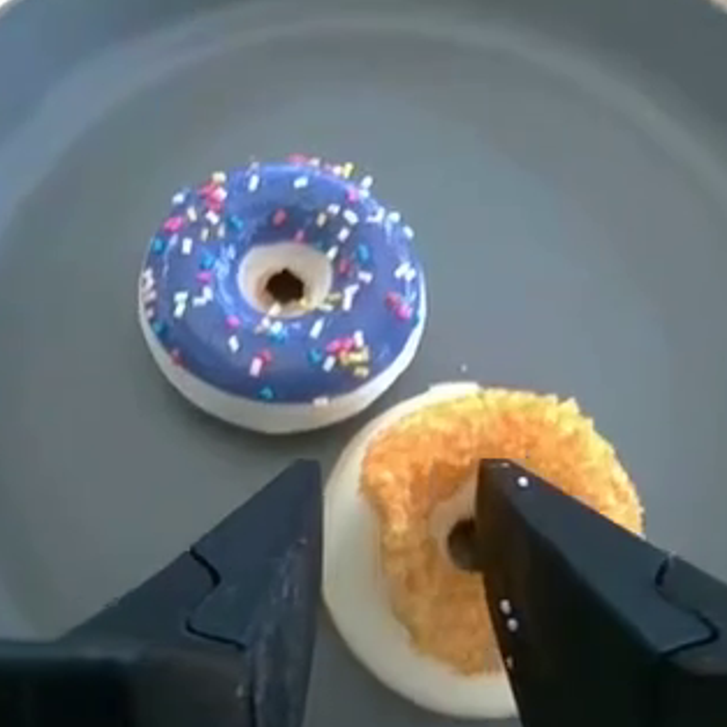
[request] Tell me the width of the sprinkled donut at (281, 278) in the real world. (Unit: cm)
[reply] 4.7 cm
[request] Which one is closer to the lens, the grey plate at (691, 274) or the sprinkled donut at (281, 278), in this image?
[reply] the sprinkled donut
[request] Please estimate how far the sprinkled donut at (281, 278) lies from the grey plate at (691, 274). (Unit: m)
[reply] 0.087 m
